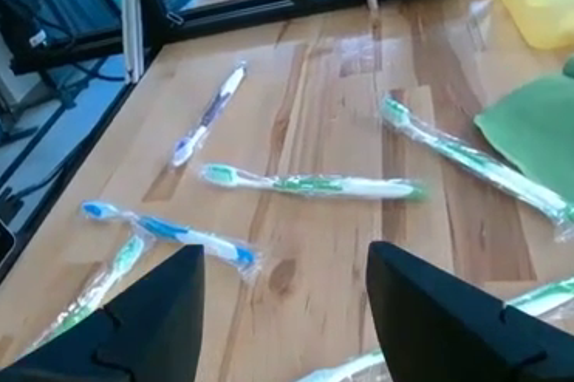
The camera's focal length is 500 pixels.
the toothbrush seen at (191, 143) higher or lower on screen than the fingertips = higher
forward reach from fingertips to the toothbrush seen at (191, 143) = 15.0 inches
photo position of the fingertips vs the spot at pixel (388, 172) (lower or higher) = lower
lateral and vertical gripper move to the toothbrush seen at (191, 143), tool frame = left by 2.6 inches / down by 3.6 inches
